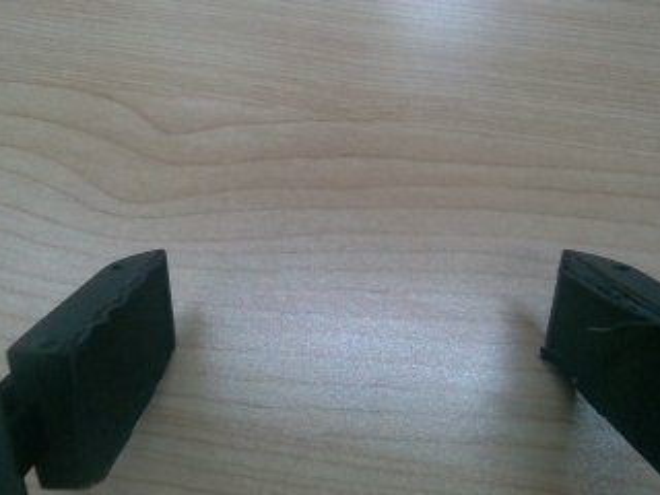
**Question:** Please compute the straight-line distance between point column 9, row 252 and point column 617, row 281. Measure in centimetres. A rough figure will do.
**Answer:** 13 cm

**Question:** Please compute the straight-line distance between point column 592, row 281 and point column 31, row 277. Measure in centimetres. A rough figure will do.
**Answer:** 12 cm

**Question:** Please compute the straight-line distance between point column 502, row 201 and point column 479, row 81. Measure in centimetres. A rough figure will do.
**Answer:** 4 cm

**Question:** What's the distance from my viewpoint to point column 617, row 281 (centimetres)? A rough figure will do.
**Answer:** 7 cm

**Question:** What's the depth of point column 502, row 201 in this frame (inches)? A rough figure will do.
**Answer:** 5 in

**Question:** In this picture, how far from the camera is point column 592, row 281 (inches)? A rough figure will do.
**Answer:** 3 in

